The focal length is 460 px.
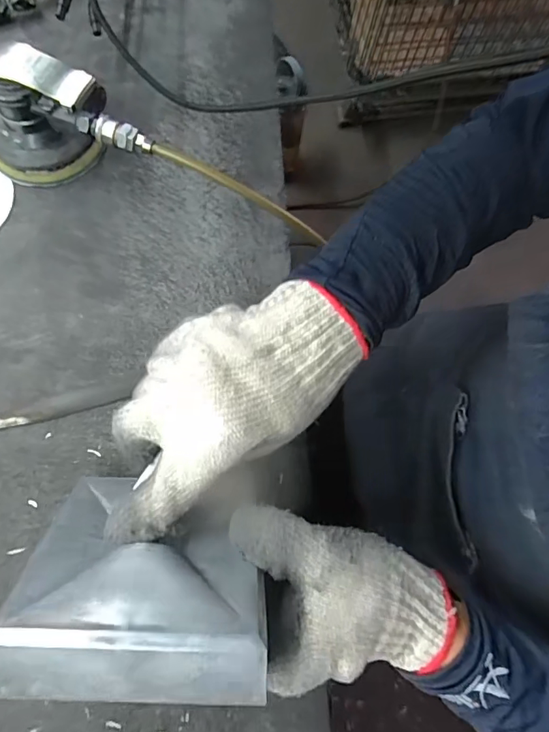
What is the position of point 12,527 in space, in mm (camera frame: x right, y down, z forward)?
(-194, 119, 327)

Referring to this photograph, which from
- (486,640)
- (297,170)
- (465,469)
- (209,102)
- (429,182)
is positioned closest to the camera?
(486,640)

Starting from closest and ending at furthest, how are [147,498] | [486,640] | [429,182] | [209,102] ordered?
[147,498] < [486,640] < [429,182] < [209,102]

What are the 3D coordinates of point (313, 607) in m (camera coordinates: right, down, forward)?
(0.019, 0.129, 0.254)

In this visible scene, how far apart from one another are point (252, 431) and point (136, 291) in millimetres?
207

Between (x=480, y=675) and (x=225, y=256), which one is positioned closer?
(x=480, y=675)

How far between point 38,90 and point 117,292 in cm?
17.3

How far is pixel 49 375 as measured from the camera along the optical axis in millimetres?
360

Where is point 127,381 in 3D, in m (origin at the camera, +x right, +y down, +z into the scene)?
(-0.122, 0.012, 0.367)

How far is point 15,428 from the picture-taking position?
0.347 meters

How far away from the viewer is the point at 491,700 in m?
0.267

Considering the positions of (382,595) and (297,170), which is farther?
(297,170)

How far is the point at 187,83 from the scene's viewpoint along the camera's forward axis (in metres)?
0.469

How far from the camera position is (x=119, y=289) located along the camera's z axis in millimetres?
389

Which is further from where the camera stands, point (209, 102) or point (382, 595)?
point (209, 102)

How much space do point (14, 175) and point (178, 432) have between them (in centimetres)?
33.9

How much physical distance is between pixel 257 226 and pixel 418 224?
0.161 m

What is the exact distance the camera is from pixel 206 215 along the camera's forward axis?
1.377 feet

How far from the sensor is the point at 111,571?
9.33 inches

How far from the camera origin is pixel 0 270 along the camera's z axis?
15.29 inches

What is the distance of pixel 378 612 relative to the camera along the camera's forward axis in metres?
0.256

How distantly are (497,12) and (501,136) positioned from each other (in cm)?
120.4

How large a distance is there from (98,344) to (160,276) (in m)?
0.081
